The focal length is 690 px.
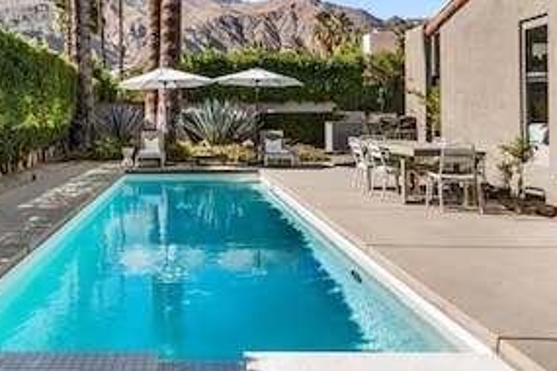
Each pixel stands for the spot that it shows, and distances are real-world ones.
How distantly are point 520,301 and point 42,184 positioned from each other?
9.91m

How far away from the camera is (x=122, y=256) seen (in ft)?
27.2

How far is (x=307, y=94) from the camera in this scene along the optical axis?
25061 millimetres

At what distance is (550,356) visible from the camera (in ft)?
14.3

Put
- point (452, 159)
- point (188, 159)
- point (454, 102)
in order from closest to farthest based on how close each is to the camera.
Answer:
point (452, 159) → point (454, 102) → point (188, 159)

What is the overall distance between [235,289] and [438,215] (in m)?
3.61

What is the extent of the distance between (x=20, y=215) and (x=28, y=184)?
4284 mm

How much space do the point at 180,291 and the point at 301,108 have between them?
694 inches

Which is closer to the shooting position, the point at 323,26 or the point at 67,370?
the point at 67,370

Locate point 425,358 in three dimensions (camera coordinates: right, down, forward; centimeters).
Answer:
(86, 103, 451)

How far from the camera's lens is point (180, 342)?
5.28 m

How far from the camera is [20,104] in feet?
50.2

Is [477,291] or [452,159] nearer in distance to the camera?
[477,291]

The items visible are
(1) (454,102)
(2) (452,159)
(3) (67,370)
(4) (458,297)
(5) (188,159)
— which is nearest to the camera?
(3) (67,370)

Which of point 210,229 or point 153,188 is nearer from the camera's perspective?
point 210,229

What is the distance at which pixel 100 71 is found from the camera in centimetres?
2592

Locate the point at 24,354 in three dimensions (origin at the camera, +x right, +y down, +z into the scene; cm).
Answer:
(-161, 107, 430)

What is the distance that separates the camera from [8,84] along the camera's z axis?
1438 cm

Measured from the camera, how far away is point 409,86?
19566mm

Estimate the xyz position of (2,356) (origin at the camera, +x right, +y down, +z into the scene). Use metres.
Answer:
(-1.72, 1.07, 4.23)

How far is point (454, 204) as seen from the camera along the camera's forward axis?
10698 millimetres

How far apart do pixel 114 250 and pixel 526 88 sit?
21.9ft

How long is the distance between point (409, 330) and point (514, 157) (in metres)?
6.16
